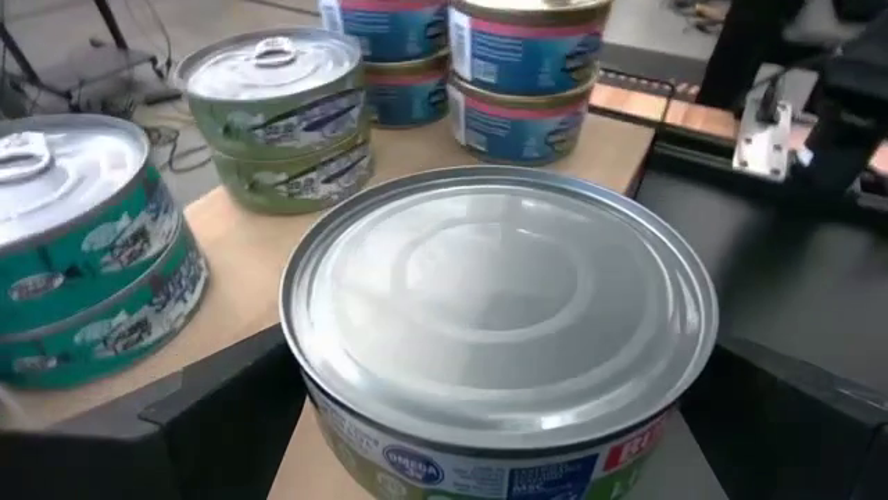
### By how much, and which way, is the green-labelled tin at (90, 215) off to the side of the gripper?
120 mm left.

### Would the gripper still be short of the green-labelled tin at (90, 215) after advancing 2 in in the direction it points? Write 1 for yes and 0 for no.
0

